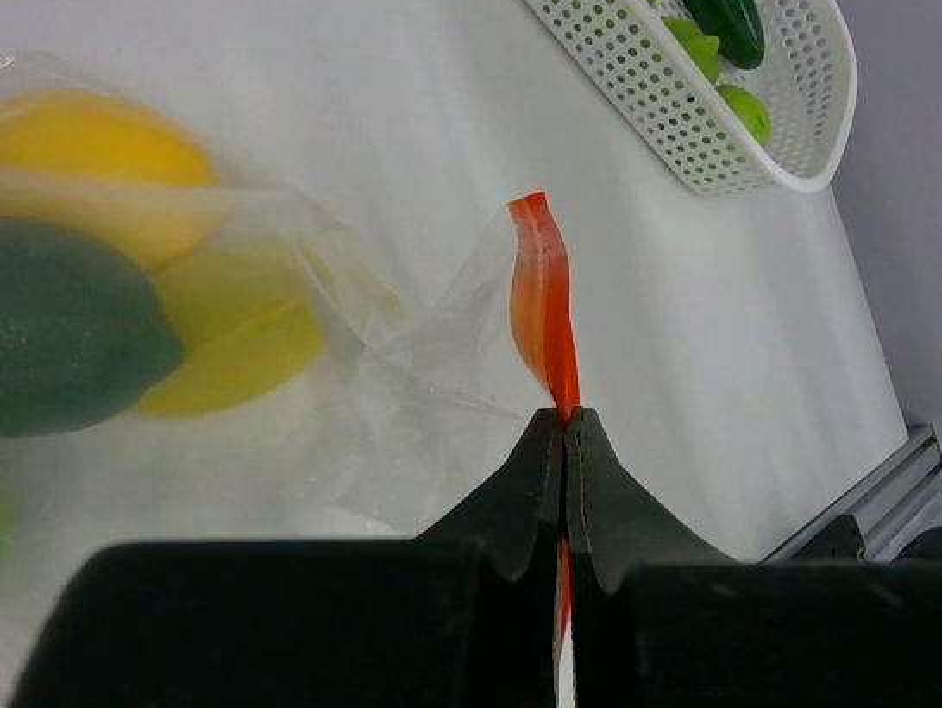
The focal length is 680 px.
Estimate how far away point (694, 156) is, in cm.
49.0
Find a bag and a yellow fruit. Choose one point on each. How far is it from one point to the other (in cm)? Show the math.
Bag: pixel (216, 373), depth ≈ 27.6 cm
Yellow fruit: pixel (235, 303), depth ≈ 28.2 cm
Difference in the image plane ≈ 3.0 cm
Depth difference = 28.2 - 27.6 = 0.6 cm
Straight-line distance = √(difference in the image plane² + depth difference²) = √(3.0² + 0.6²) = 3.1 cm
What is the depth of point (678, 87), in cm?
44.2
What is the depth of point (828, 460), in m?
0.585
